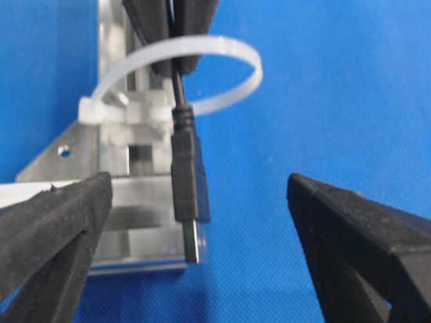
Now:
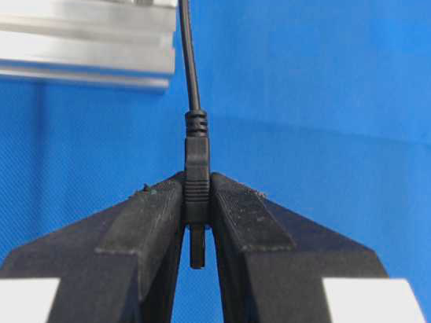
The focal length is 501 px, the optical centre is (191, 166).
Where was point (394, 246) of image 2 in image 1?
out of view
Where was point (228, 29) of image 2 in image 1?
[253, 177]
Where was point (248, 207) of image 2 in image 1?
on the gripper
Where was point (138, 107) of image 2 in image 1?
[154, 293]
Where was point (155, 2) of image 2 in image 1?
[156, 172]
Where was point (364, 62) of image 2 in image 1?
[429, 189]
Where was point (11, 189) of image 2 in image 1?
out of view
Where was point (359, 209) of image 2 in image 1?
out of view
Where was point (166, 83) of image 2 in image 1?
[183, 265]
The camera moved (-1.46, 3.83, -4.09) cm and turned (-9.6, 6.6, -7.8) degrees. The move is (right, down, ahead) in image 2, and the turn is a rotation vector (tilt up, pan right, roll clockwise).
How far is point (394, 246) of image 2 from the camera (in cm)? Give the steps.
Same point in image 1: out of view, so can't triangulate
Estimated depth ~ 23.6 cm
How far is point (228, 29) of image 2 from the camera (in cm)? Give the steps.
Same point in image 1: (253, 177)
Lens distortion: small
Corrected for the turn = (253, 177) rotated by (9.6, -6.6, 7.8) degrees = (199, 97)
Disparity in y = 97 - 29 = 68 px
Pixels from centre = 97 - 166 = -69 px
Depth = (focal length * move down - pixels from centre * move ahead) / disparity = (501 * 3.83 - (-69) * (-4.09)) / 68 = (1918.83 - 282.21) / 68 = 1636.62 / 68 = 24.1 cm
